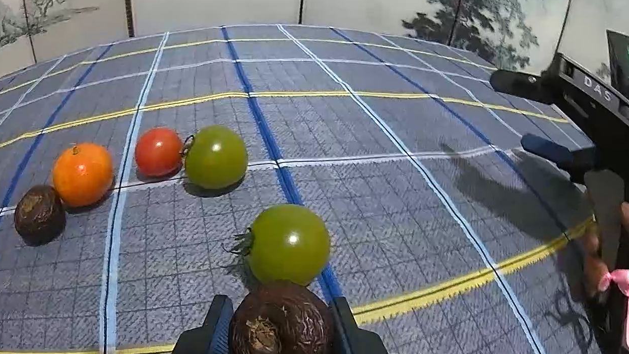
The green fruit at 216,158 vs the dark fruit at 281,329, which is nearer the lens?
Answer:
The dark fruit.
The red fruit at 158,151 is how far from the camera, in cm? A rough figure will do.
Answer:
17cm.
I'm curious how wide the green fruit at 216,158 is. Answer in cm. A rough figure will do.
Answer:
4cm.
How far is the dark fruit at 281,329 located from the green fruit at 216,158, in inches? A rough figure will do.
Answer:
4in.
